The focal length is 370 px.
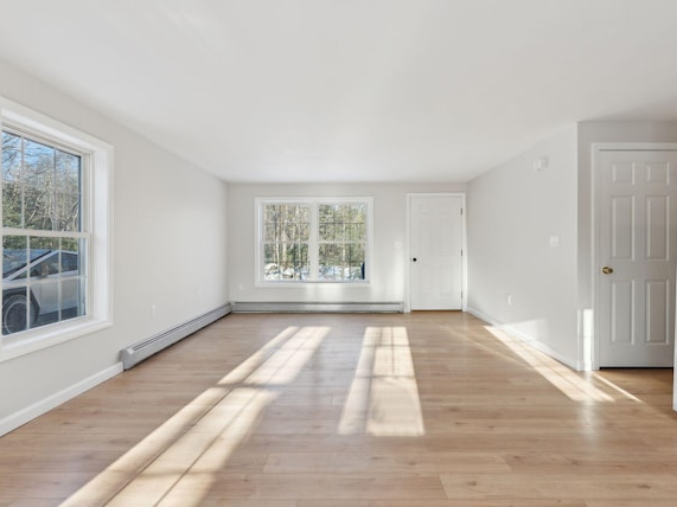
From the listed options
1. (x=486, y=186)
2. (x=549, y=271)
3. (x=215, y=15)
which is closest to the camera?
(x=215, y=15)

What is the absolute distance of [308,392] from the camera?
292 cm

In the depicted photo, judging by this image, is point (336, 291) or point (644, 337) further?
point (336, 291)

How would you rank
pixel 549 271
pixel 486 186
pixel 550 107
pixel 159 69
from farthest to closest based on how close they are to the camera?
pixel 486 186 → pixel 549 271 → pixel 550 107 → pixel 159 69

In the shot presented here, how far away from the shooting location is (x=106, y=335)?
327 centimetres

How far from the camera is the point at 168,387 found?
3.07 meters

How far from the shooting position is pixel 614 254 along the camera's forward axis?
11.2 feet

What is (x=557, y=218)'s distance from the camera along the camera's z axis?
3.72m

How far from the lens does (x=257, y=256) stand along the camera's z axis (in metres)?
6.54

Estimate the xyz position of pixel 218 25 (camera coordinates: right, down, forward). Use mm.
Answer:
(-623, -1190, 1925)

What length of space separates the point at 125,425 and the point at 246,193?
4646mm

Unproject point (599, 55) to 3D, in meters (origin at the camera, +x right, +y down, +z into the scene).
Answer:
(1.58, -1.20, 2.19)

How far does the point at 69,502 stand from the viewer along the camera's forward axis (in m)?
1.70

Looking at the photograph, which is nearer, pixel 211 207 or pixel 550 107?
pixel 550 107

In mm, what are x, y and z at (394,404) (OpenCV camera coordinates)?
(411, 1111, 2686)

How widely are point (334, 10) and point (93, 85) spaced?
6.34 feet

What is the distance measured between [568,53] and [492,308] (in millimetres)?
3896

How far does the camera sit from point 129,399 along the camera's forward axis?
111 inches

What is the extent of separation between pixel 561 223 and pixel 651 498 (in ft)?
8.48

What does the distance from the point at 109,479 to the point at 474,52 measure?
3.06 metres

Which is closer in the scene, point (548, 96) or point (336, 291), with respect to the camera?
point (548, 96)

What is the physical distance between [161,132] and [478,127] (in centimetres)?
310

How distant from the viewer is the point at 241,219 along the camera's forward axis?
6.53 metres
